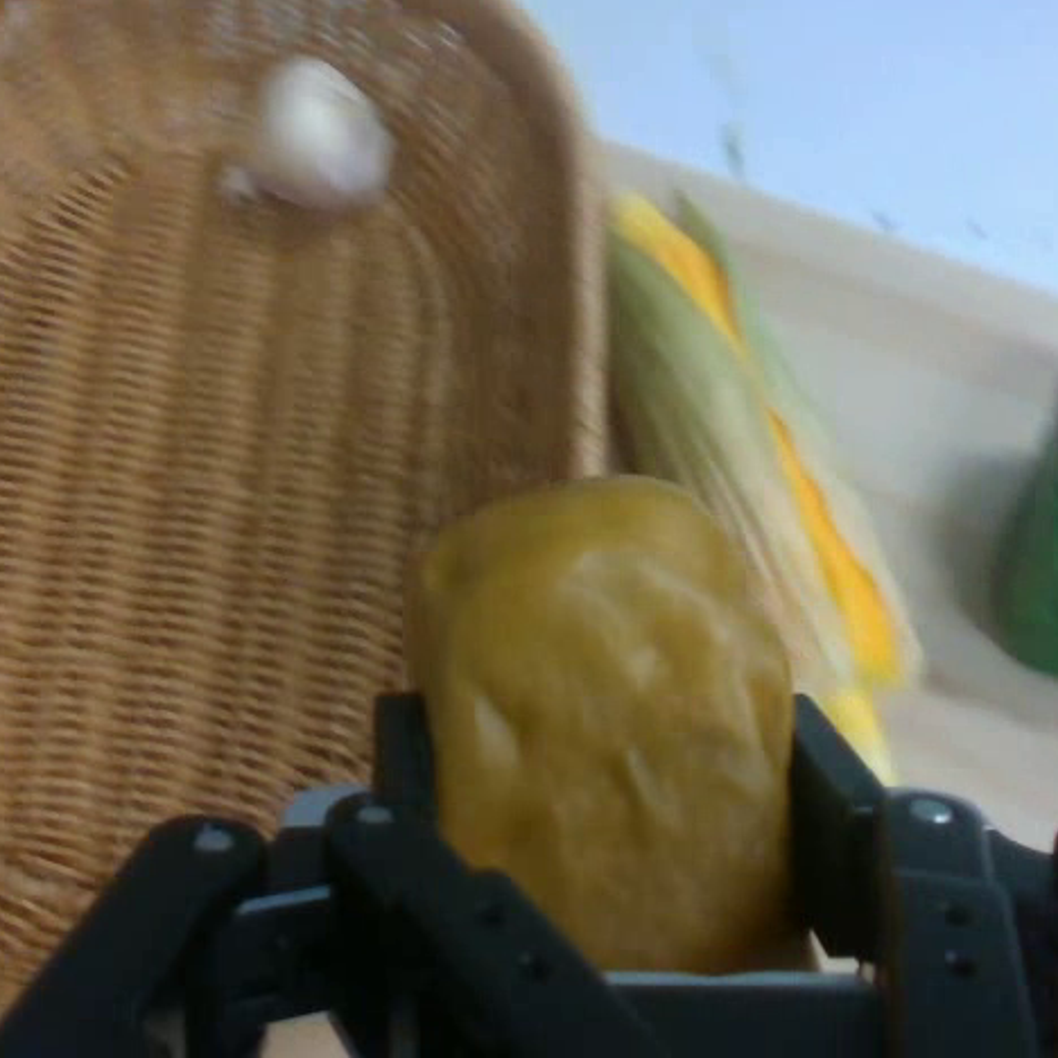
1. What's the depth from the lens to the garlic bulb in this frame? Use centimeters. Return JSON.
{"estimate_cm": 44.4}
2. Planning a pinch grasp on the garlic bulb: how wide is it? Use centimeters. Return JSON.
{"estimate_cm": 4.7}
